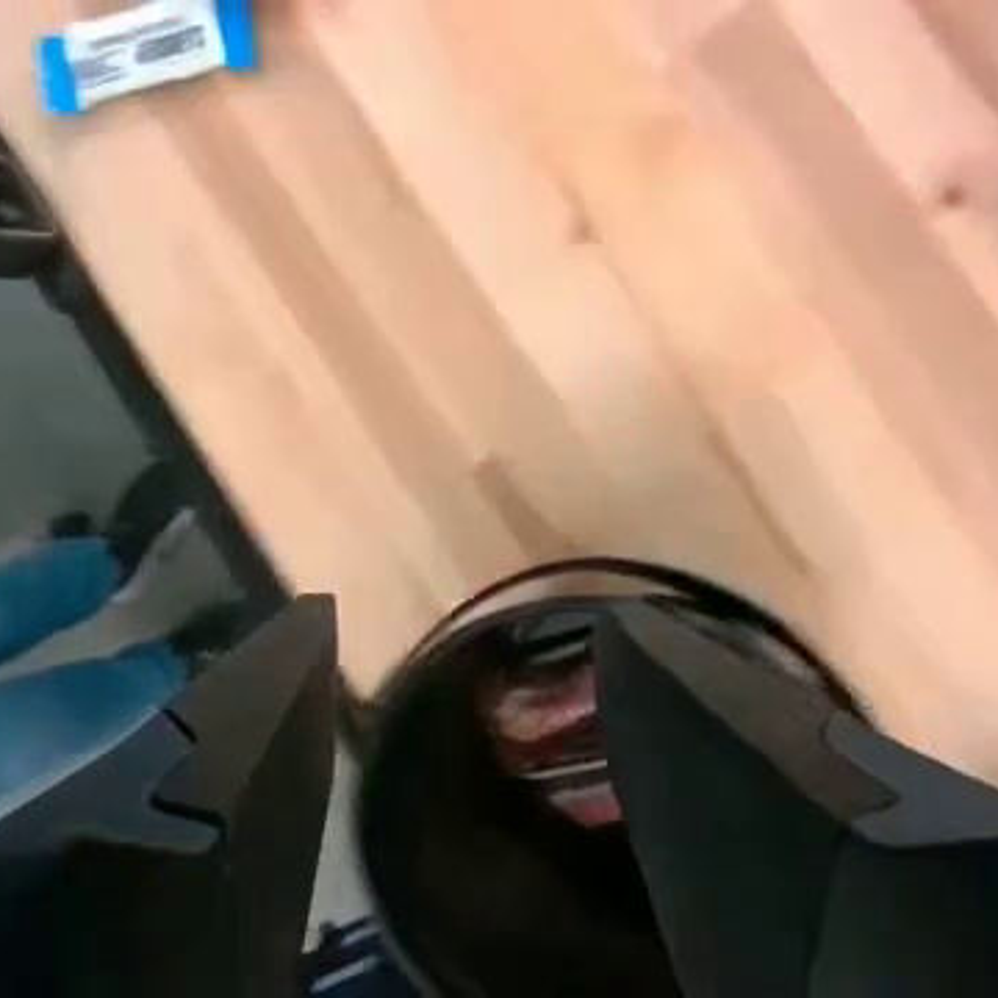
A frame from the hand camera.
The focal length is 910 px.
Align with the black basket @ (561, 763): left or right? right
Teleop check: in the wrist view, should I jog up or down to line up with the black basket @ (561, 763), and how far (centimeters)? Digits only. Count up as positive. -15.2
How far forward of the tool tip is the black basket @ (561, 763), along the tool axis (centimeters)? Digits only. 17.7
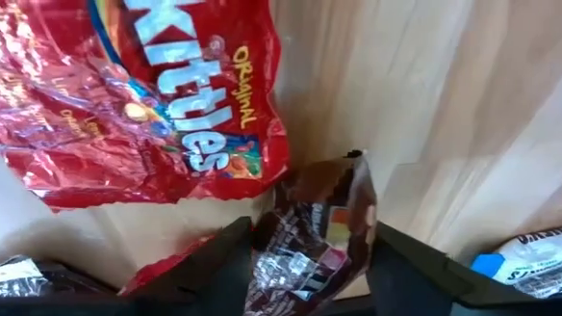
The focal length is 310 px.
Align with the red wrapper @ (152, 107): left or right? left
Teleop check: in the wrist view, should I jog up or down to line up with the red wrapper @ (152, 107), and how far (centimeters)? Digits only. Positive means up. 4.6
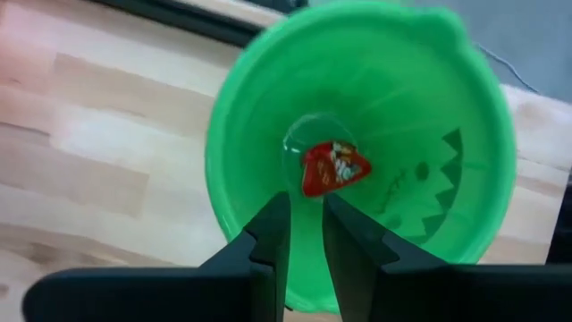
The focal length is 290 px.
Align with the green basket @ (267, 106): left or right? left
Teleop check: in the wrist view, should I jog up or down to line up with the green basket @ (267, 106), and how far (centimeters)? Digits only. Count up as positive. 1.6
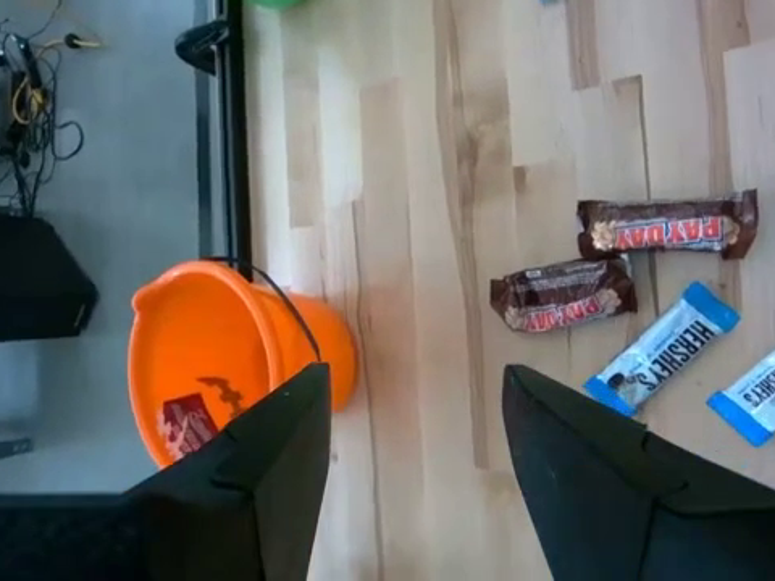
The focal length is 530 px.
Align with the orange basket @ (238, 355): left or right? left
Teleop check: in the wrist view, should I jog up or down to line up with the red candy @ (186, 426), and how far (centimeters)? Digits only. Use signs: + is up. -19.2
